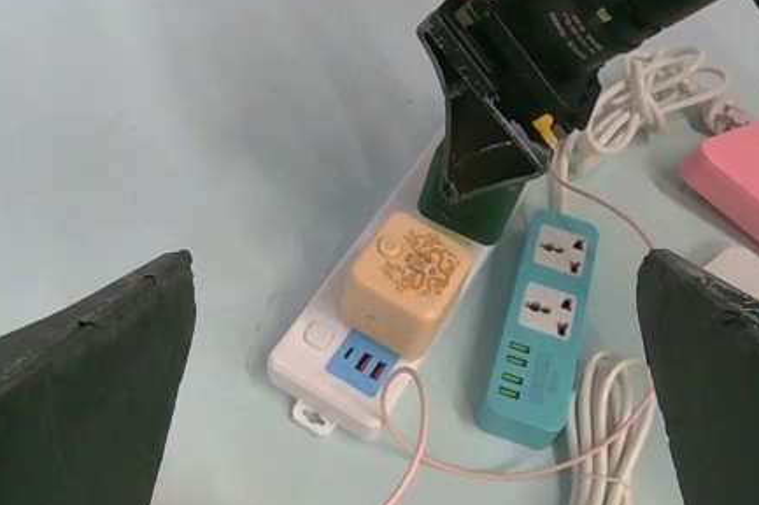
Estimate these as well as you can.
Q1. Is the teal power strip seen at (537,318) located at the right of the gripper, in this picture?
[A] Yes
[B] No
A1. A

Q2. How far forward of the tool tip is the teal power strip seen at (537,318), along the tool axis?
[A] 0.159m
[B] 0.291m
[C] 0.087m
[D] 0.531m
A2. A

